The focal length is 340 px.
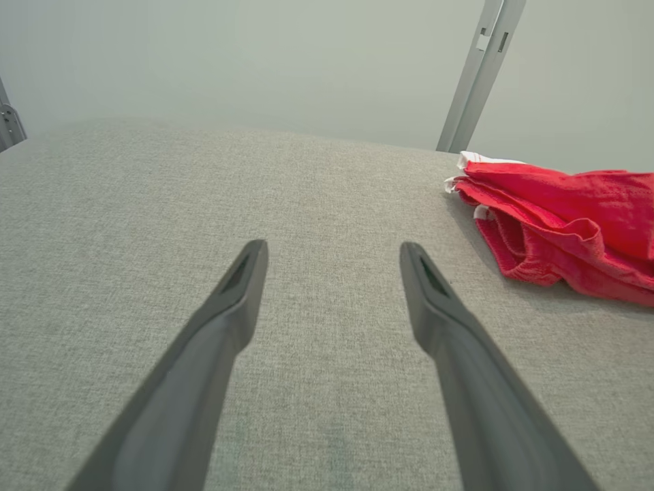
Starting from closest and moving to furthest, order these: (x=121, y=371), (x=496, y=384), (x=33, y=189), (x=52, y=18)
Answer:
(x=496, y=384) → (x=121, y=371) → (x=33, y=189) → (x=52, y=18)

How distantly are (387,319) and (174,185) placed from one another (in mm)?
214

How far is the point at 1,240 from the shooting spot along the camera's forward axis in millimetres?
219

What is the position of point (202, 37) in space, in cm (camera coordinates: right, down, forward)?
(-24.0, -40.2, 61.4)

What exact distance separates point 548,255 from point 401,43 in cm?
55.6

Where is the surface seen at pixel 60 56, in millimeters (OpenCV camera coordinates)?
(-547, -388, 634)

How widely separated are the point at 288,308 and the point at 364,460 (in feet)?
0.291

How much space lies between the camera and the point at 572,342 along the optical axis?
21.3 cm

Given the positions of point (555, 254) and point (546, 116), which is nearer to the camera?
point (555, 254)

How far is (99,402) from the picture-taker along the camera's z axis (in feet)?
0.506

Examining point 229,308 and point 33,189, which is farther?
point 33,189

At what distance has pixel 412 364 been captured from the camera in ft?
0.620

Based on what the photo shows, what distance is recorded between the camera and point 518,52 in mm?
629

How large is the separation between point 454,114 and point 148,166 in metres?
0.631

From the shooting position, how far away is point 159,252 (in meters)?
0.226

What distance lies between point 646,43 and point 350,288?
82.9 centimetres

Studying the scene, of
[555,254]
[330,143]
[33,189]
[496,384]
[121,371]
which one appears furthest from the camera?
[330,143]

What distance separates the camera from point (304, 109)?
0.702 m

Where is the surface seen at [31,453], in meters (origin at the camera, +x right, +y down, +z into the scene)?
(-0.128, 0.091, 0.136)

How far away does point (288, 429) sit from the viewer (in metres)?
0.159

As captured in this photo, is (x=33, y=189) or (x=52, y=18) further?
(x=52, y=18)

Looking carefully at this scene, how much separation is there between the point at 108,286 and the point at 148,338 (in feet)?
0.163

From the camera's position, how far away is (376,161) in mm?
380
